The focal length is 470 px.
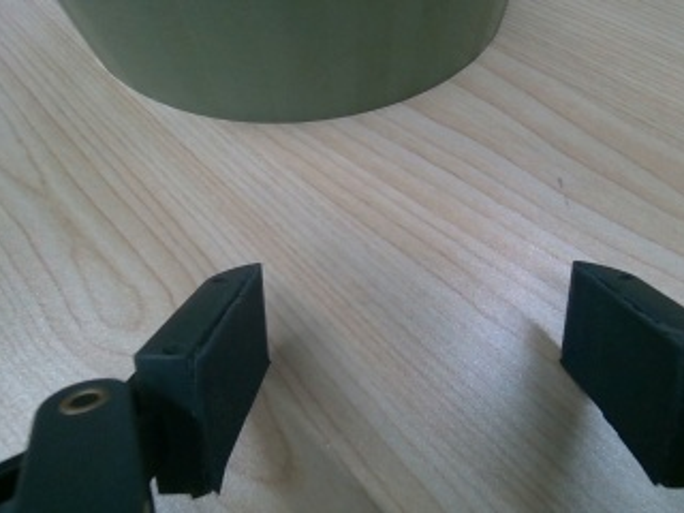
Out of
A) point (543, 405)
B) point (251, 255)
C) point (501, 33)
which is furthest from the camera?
point (501, 33)

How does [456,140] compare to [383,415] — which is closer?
[383,415]

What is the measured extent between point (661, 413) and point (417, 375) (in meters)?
0.050

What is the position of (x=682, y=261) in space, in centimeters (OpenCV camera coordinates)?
(8.7, 0.1, 11.2)

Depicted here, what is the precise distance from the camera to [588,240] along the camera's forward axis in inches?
4.59

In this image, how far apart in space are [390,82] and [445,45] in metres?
0.020

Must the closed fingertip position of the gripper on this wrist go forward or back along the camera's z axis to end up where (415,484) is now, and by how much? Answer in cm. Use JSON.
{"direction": "back", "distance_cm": 2.1}

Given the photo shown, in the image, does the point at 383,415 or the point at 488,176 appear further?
the point at 488,176

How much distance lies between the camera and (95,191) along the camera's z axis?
0.440 ft

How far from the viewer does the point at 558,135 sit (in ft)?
0.446

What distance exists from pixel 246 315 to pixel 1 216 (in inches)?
3.65

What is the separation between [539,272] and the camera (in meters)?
0.113

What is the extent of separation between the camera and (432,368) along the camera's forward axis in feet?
0.336

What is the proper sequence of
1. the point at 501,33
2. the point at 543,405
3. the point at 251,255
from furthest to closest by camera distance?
1. the point at 501,33
2. the point at 251,255
3. the point at 543,405

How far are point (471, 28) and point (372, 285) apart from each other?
0.088 m

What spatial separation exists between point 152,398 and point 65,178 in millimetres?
100

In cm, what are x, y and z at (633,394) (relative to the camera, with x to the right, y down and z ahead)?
(4.4, 2.1, 6.6)

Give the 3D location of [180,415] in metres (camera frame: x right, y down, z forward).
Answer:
(-0.021, 0.021, 0.063)

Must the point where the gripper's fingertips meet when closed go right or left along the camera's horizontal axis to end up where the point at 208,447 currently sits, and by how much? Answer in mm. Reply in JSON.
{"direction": "left", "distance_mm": 35}

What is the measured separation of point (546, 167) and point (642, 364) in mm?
79

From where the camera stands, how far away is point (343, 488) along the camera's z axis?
0.300 feet

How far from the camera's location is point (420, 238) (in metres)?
0.120

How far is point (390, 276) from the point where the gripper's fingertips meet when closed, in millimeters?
6

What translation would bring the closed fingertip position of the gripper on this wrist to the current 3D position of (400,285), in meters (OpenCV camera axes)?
(-0.002, 0.001, 0.002)

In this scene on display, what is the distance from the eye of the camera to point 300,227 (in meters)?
0.124

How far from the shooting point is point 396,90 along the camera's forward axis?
14.2cm

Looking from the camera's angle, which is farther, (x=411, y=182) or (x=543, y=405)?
(x=411, y=182)
